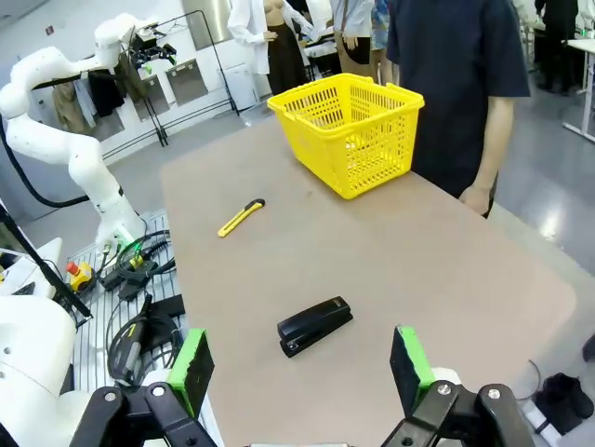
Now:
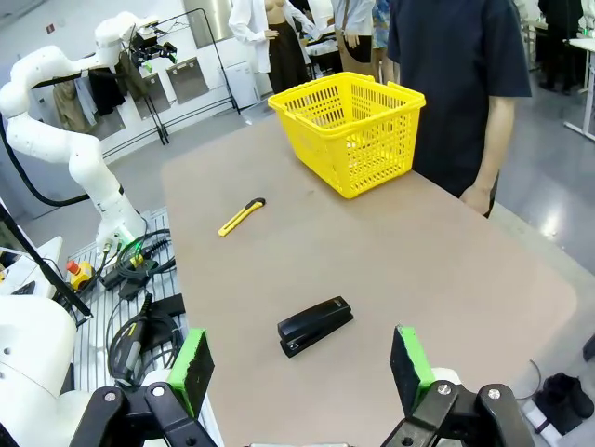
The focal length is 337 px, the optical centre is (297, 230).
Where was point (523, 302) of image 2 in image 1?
[523, 301]
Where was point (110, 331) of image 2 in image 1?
[109, 332]
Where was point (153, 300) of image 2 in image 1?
[153, 301]
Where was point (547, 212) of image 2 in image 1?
[546, 213]
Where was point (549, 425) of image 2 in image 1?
[549, 425]
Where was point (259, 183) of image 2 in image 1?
[258, 184]
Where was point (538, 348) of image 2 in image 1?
[537, 348]
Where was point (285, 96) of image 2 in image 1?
[285, 97]
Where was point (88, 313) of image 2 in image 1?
[88, 314]
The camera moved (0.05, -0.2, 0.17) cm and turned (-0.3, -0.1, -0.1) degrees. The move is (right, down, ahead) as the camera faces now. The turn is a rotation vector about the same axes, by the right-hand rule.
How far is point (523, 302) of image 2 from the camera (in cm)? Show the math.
Same point in image 1: (523, 301)
Lens distortion: too large to triangulate
Estimated depth ≈ 44.6 cm
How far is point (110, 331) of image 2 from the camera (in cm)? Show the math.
Same point in image 1: (109, 332)
Lens distortion: too large to triangulate
Estimated depth ≈ 80.2 cm
